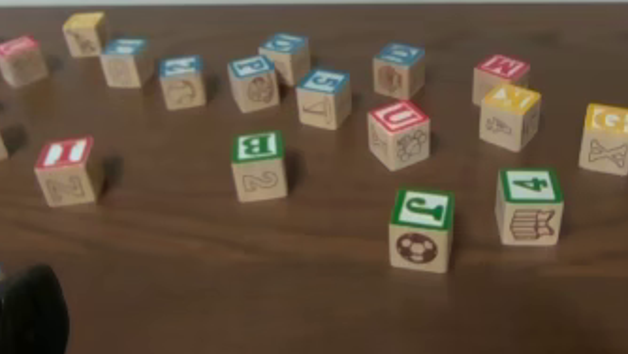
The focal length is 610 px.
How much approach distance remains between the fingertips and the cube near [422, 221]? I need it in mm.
182 mm
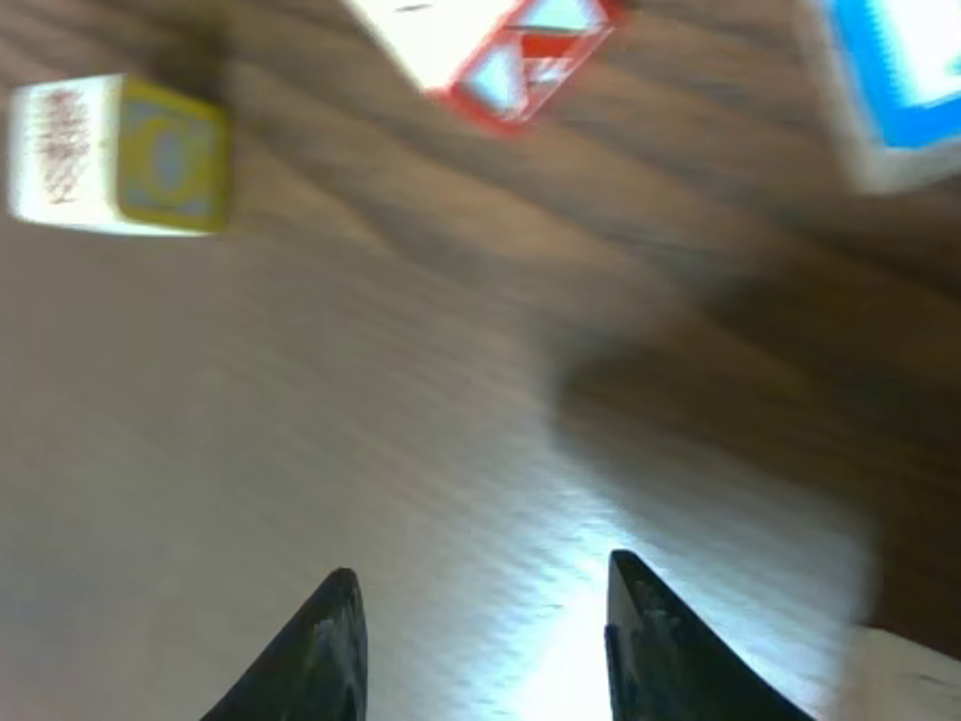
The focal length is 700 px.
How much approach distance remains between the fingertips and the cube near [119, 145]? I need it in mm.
75 mm
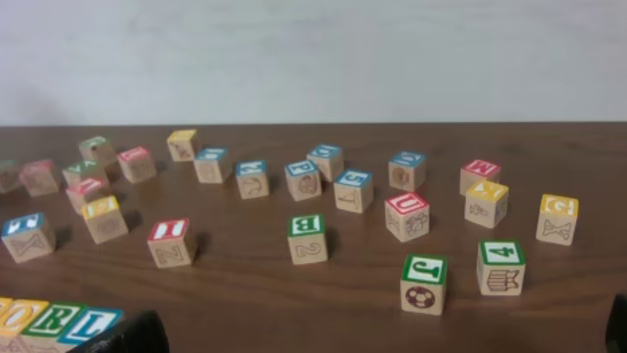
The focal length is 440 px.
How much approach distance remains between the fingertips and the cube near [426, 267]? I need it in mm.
193 mm
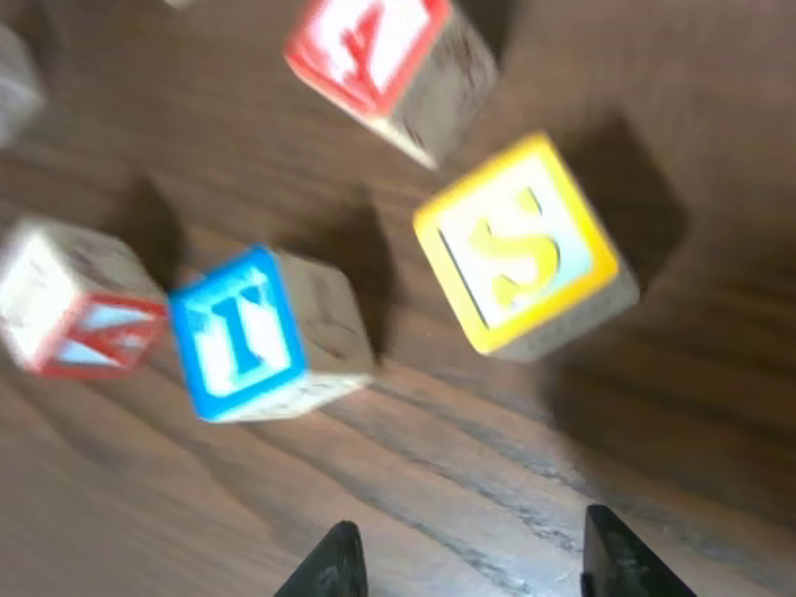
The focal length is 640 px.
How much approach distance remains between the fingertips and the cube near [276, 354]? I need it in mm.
48 mm
